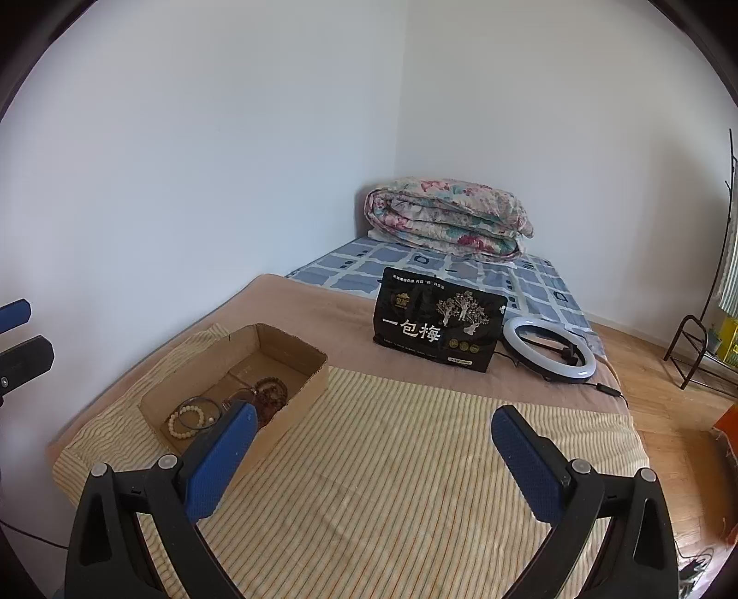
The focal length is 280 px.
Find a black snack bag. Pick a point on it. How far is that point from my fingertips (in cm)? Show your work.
Where the fingertips would meet: at (373, 398), depth ≈ 12.9 cm
Black snack bag: at (438, 320), depth ≈ 51.1 cm
Forward = object depth - fingertip depth = 51.1 - 12.9 = 38.2 cm
Right of the fingertips ≈ 12.3 cm
Down from the fingertips ≈ -3.6 cm
Straight-line distance = sqrt(forward^2 + right^2 + down^2) = sqrt(38.2^2 + 12.3^2 + (-3.6)^2) = 40.3 cm
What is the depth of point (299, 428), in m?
0.371
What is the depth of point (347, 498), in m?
0.286
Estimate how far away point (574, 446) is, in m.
0.338
